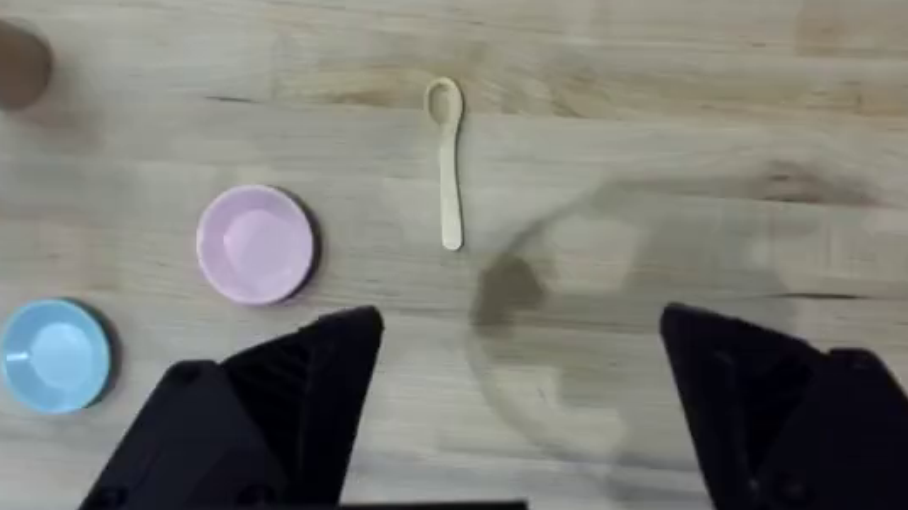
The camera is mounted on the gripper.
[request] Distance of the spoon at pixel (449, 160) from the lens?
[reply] Somewhere near 15.8 in.
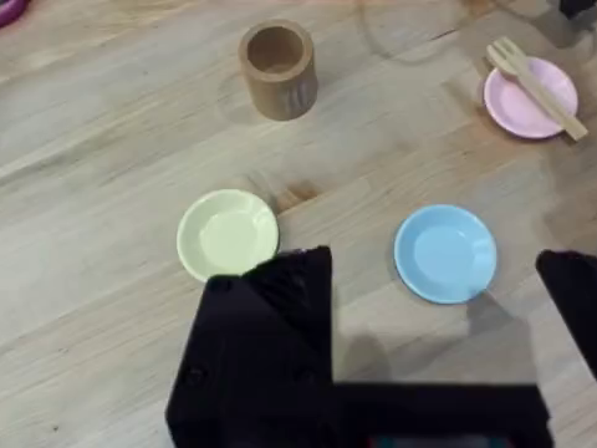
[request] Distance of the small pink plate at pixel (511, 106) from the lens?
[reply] Somewhere near 15.6 in.
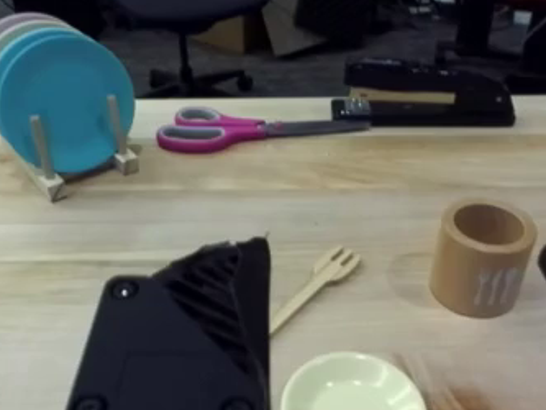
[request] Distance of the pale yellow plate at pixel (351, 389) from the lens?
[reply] Somewhere near 13.6 in.
